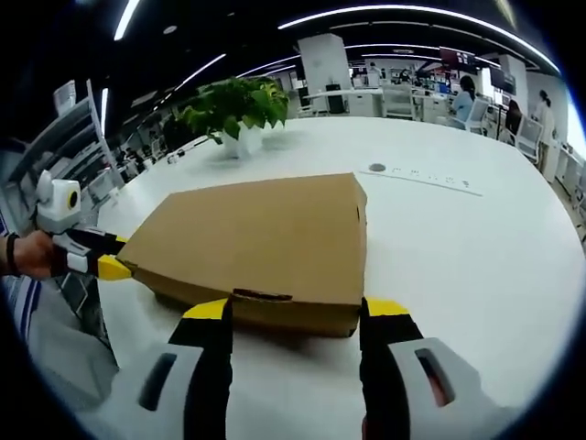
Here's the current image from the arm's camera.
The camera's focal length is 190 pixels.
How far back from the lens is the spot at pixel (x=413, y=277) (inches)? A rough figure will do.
approx. 7 inches

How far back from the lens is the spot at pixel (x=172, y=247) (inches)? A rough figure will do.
approx. 7 inches

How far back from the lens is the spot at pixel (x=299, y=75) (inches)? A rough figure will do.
approx. 179 inches

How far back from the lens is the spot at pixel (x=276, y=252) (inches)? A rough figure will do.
approx. 6 inches

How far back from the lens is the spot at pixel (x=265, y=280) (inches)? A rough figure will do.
approx. 5 inches

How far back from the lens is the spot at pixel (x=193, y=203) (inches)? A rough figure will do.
approx. 9 inches

